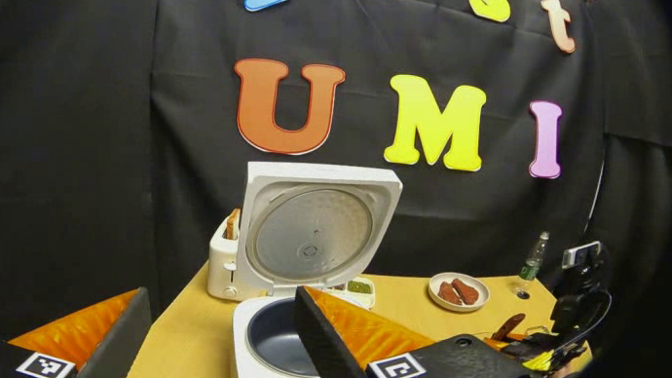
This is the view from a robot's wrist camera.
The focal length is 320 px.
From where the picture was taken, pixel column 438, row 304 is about 73.9 cm away.
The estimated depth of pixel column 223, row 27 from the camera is 76.7 cm.
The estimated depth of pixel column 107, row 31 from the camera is 52.4 cm.
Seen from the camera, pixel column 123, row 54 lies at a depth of 59.3 cm.
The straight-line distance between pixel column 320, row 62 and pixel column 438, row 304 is 82.0 cm.
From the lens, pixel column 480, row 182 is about 95.9 cm away.
